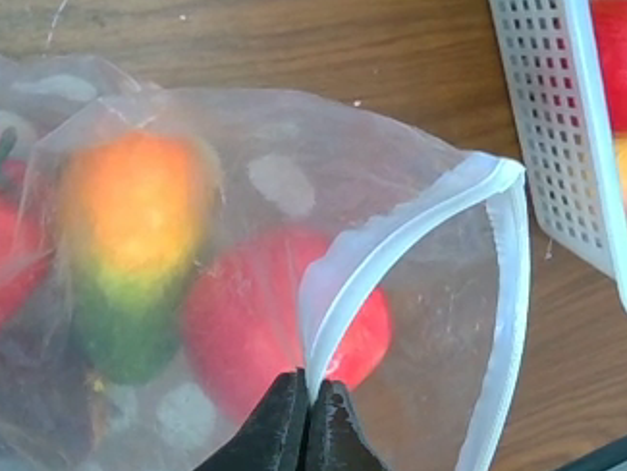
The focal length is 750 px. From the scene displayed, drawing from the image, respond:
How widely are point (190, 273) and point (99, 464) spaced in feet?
0.249

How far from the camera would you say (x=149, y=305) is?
25.4 cm

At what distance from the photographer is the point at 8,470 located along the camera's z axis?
0.280 m

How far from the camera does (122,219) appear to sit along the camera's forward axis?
0.259 meters

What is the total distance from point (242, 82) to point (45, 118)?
0.101 meters

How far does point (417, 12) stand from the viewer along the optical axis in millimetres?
429

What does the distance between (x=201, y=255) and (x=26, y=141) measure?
0.348ft

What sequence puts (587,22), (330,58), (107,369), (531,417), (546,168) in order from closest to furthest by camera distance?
1. (107,369)
2. (587,22)
3. (330,58)
4. (546,168)
5. (531,417)

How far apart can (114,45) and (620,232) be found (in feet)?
0.877

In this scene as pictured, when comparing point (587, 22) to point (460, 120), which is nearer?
point (587, 22)

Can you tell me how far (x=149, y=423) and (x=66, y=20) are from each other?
190mm

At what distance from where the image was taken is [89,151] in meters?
0.278

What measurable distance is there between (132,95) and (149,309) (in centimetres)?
13.2

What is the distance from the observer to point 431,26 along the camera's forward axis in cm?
43.5

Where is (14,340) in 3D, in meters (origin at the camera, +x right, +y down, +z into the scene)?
(-0.106, 0.037, 0.269)

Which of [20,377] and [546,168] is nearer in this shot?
[20,377]

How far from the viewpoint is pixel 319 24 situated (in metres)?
0.401

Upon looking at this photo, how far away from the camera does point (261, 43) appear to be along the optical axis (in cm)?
38.8

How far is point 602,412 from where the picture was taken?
1.839 feet

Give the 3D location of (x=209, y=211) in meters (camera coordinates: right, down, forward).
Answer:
(-0.036, -0.008, 0.262)

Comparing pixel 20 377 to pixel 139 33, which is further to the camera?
pixel 139 33

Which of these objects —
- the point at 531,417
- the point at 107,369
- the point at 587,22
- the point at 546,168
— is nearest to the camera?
the point at 107,369

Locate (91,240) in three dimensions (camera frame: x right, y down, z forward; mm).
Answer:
(-75, 2, 260)
